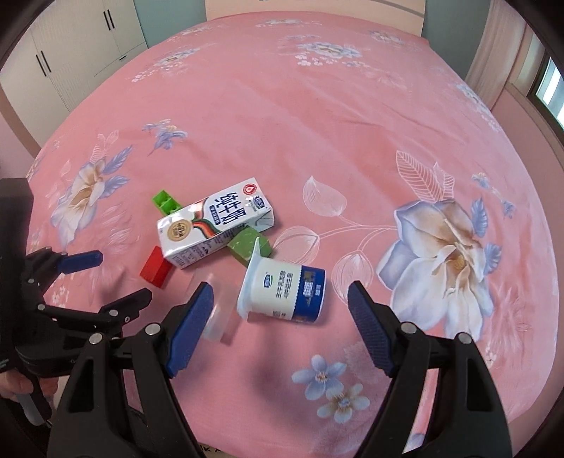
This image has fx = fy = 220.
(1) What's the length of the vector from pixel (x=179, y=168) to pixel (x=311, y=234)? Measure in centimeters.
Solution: 20.6 centimeters
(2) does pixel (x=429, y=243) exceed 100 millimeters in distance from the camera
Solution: yes
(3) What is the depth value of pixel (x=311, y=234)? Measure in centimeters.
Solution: 22.6 centimeters
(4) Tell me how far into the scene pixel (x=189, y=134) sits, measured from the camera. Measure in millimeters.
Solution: 309 millimeters
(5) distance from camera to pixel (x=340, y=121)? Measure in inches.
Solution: 12.2 inches
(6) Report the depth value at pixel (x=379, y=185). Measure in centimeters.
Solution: 25.2 centimeters
